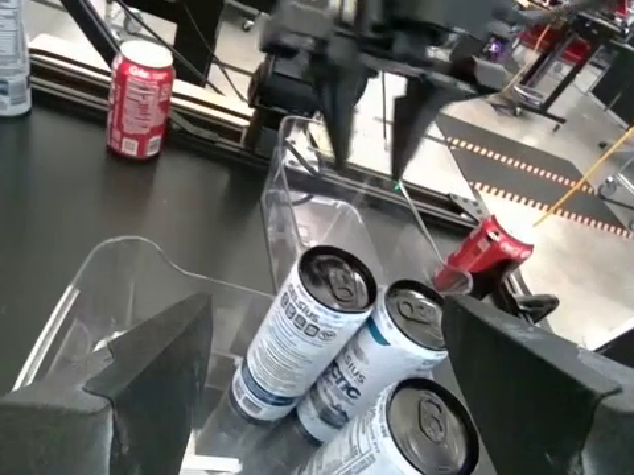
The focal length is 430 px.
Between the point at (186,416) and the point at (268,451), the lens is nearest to the point at (186,416).
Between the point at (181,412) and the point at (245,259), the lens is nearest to the point at (181,412).
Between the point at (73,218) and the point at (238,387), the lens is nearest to the point at (238,387).
